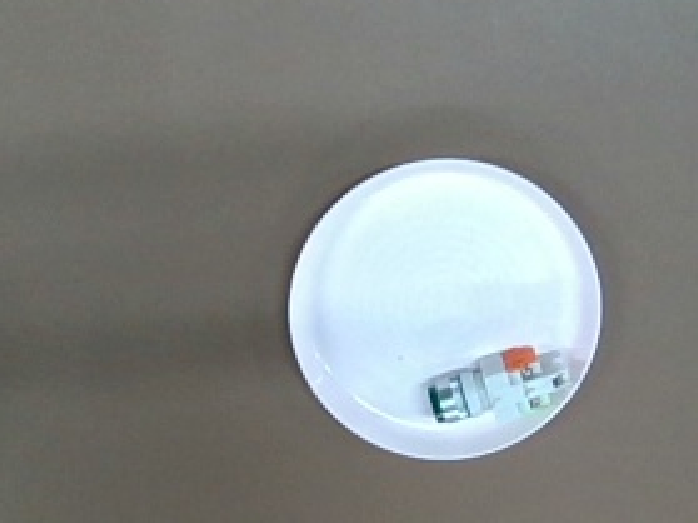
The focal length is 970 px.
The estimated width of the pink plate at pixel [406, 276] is nineteen centimetres.
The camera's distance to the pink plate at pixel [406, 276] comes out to fifty-eight centimetres.
